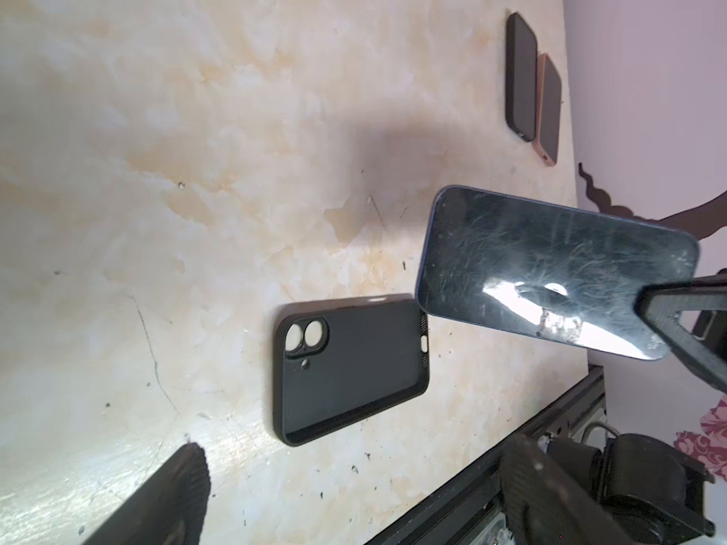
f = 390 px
Please report the distance between the lens and point [718, 76].
59.2 centimeters
Say the depth of point [310, 128].
26.0 centimeters
Please compute the straight-line distance between the black phone case located at [350, 372] and point [206, 180].
15.5 centimeters
Looking at this photo, what's the depth of point [447, 347]?
37.2 centimeters
Can you tell how far the black phone case located at [350, 372] is from the camera?
27.9 centimeters
